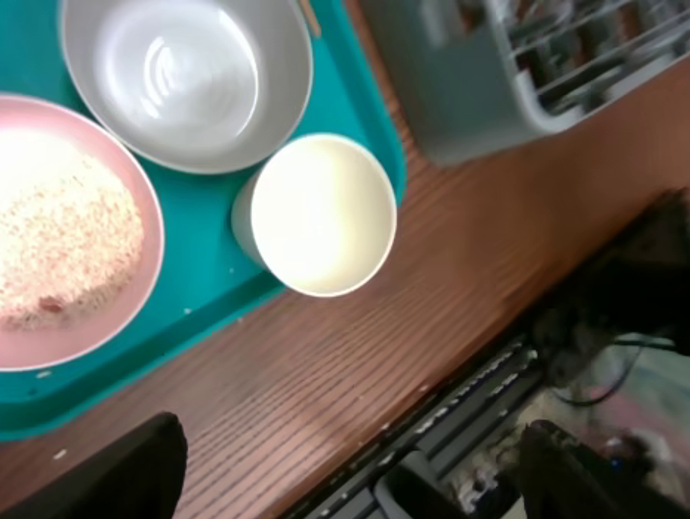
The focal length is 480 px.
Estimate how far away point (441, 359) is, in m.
0.377
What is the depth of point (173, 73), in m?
0.269
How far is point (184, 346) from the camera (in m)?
0.279
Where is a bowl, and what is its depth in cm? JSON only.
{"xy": [191, 67], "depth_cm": 27.3}
